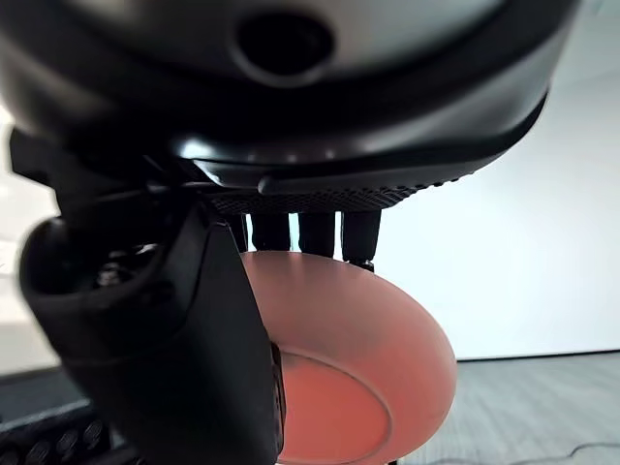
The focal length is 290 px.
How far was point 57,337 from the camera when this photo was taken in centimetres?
4.4

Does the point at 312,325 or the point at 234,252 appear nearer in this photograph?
the point at 234,252

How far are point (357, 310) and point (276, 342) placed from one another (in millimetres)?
30

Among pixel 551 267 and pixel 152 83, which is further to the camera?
pixel 551 267

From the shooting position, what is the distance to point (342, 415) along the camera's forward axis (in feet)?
0.369

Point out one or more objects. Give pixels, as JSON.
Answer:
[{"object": "pink plate", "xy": [358, 379]}]

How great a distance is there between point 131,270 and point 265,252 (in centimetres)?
6.8

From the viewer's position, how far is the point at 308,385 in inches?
4.28

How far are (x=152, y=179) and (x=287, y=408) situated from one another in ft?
0.319

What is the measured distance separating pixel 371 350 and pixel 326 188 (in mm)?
60

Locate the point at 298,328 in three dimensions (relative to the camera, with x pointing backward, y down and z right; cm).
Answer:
(-9.7, 2.8, -0.3)

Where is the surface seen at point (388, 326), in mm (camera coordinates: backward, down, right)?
(-103, 29, 28)

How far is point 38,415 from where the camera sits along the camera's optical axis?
160 mm

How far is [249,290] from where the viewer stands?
6.8 centimetres

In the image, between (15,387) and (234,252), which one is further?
(15,387)

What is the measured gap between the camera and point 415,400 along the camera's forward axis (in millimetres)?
99

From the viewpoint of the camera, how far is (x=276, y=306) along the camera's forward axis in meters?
0.100

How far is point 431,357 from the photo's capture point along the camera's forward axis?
4.04 inches
